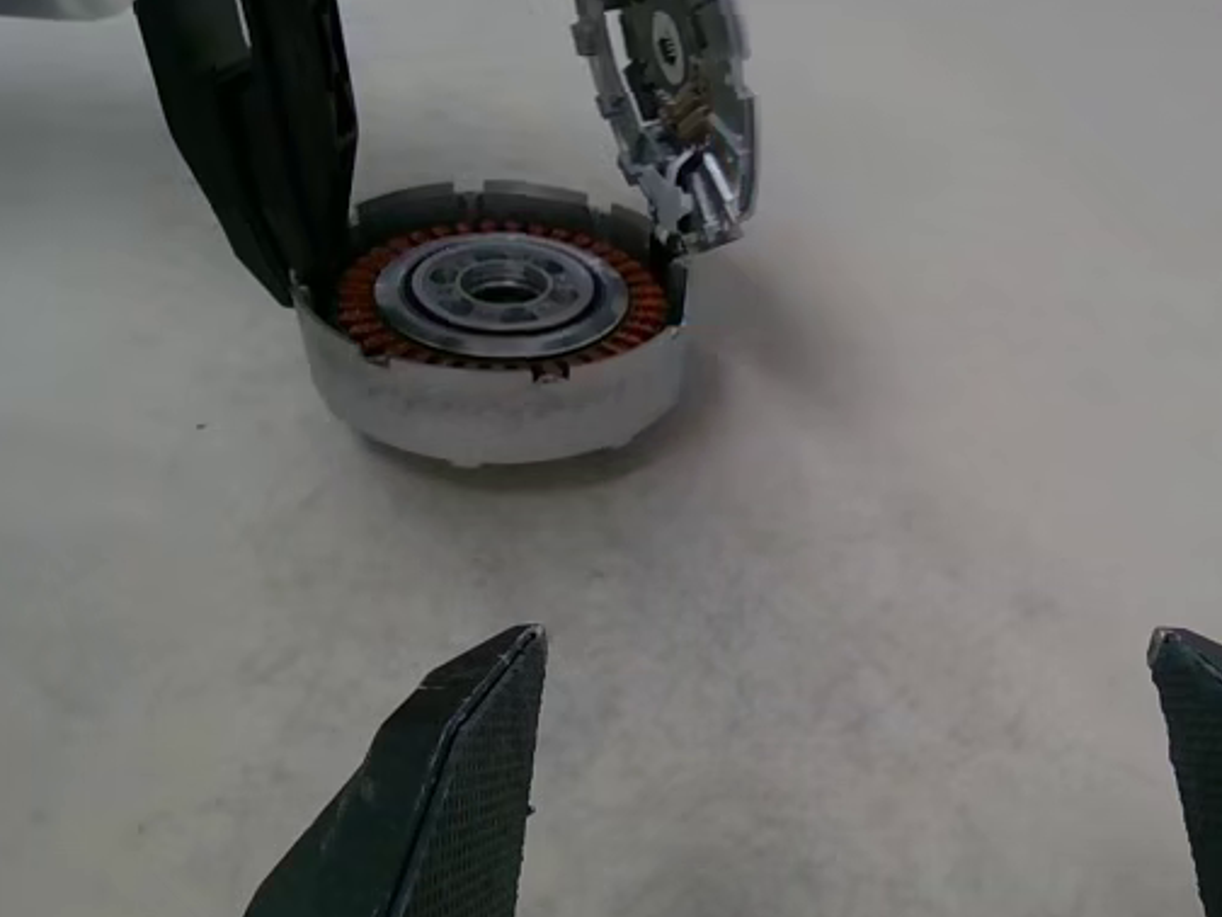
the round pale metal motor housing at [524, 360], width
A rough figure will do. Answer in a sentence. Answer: I'd estimate 8 cm.
